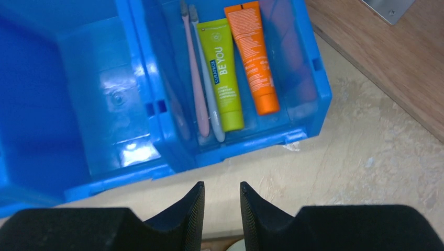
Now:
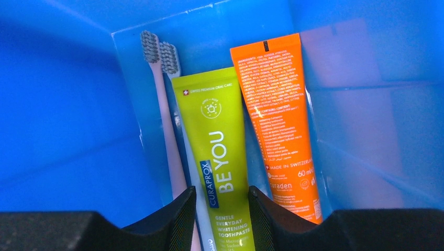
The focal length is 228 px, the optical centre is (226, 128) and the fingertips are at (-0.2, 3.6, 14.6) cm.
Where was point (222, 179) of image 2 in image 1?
[221, 68]
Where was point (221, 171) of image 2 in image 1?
[220, 64]
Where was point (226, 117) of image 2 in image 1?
[224, 41]
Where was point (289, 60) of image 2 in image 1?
[253, 12]
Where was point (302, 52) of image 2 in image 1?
[259, 9]
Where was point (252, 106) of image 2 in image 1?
[236, 33]
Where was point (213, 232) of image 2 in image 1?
[215, 98]
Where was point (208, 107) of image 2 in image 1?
[214, 36]
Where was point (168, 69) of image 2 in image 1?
[192, 19]
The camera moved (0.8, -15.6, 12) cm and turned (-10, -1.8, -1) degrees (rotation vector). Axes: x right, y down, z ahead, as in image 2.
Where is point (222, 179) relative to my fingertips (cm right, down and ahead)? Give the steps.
Same point in image 1: (221, 68)
Lens distortion: small
Corrected for the turn = (221, 68) rotated by (10, 1.8, 1) degrees = (230, 23)
Shift in y = 23 - 179 = -156 px
Pixels from centre = 23 - 128 = -105 px
Depth = (focal length * move down - pixels from centre * move ahead) / shift = (228 * (-15.6) - (-105) * 12) / (-156) = (-3556.8 - (-1260)) / (-156) = -2296.8 / (-156) = 14.7 cm
Right of the camera = (x - centre x) * depth / focal length = (222 - 226) * 14.7 / 228 = -0.3 cm
Down from the camera = (y - centre y) * depth / focal length = (179 - 128) * 14.7 / 228 = 3.3 cm
Offset = (right, down, depth) - fingertips = (-0.3, 3.3, 14.7) - (-0.2, 3.6, 14.6) = (-0.1, -0.3, 0.1) cm
Between the fingers? yes
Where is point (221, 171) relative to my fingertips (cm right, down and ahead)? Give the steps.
Same point in image 1: (220, 64)
Lens distortion: small
Corrected for the turn = (220, 64) rotated by (10, 1.8, 1) degrees = (229, 18)
Shift in y = 18 - 171 = -153 px
Pixels from centre = 18 - 128 = -110 px
Depth = (focal length * move down - pixels from centre * move ahead) / shift = (228 * (-15.6) - (-110) * 12) / (-153) = (-3556.8 - (-1320)) / (-153) = -2236.8 / (-153) = 14.6 cm
Right of the camera = (x - centre x) * depth / focal length = (221 - 226) * 14.6 / 228 = -0.3 cm
Down from the camera = (y - centre y) * depth / focal length = (171 - 128) * 14.6 / 228 = 2.8 cm
Offset = (right, down, depth) - fingertips = (-0.3, 2.8, 14.6) - (-0.2, 3.6, 14.6) = (-0.1, -0.8, 0.0) cm
Between the fingers? maybe
